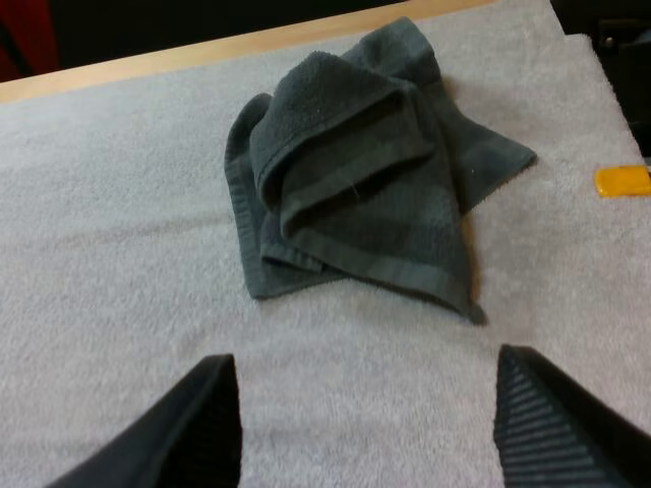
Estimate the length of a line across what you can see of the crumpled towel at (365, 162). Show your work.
Physical size ≈ 23.2 cm
Opposite edges: (227, 147), (512, 178)
Size in pixels = √((512 − 227)² + (178 − 147)²) = 287 px
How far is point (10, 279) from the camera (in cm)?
52.1
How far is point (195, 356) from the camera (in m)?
0.415
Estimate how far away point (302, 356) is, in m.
0.395
